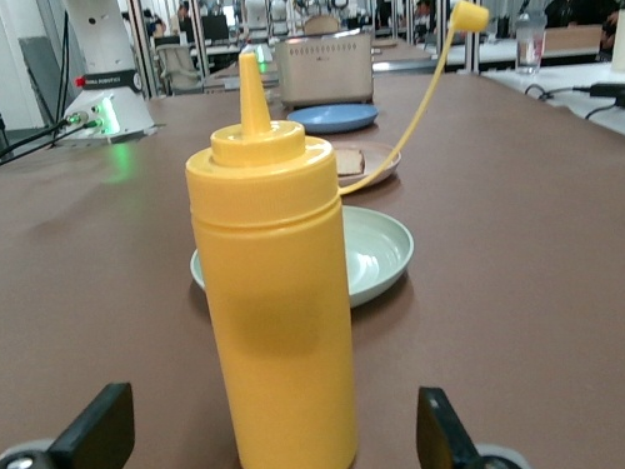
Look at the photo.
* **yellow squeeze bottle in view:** Y.
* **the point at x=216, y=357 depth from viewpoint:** 0.341m.
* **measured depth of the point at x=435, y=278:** 0.415m.
